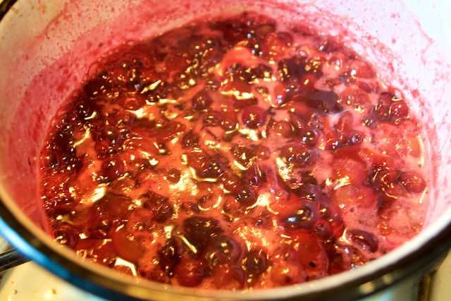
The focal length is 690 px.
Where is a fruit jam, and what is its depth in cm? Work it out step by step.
Pixel: (235, 159)
Edge pixels: (44, 159), (421, 156)
Size in pixels = √((421 - 44)² + (159 - 156)²) = 377 px
Physical size ≈ 18.7 cm
Distance = focal length × physical size / size in pixels = 690 × 18.7 / 377 = 34.2 cm
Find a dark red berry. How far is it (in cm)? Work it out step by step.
Pixel: (201, 230)
Edge pixels: (183, 230), (222, 229)
Size in pixels = √((222 - 183)² + (230 - 229)²) = 39 px
Physical size ≈ 1.8 cm
Distance = focal length × physical size / size in pixels = 690 × 1.8 / 39 = 31.8 cm
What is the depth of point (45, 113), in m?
0.35
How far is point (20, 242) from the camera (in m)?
0.25
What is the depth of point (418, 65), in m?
0.37
